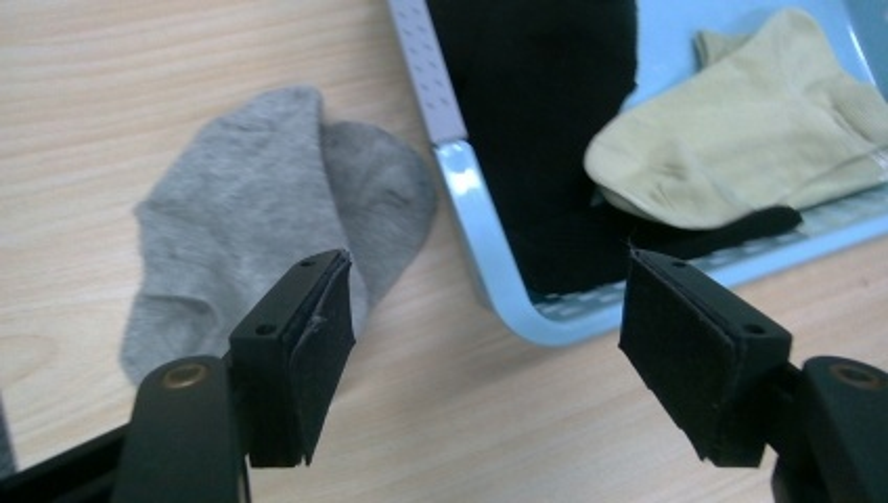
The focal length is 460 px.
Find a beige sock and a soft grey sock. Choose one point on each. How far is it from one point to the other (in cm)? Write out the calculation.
Beige sock: at (731, 135), depth ≈ 23.2 cm
Soft grey sock: at (262, 221), depth ≈ 18.5 cm
Offset in the image plane ≈ 22.8 cm
Depth offset = 23.2 − 18.5 = 4.7 cm
Distance = √(offset in the image plane² + depth offset²) = √(22.8² + 4.7²) = 23.3 cm
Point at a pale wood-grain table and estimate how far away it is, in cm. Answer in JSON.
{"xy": [158, 63], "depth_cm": 20.1}
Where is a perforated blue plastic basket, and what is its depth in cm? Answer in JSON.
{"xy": [472, 198], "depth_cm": 13.2}
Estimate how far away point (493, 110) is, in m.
0.208
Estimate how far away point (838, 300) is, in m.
0.244
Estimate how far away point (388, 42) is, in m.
0.220
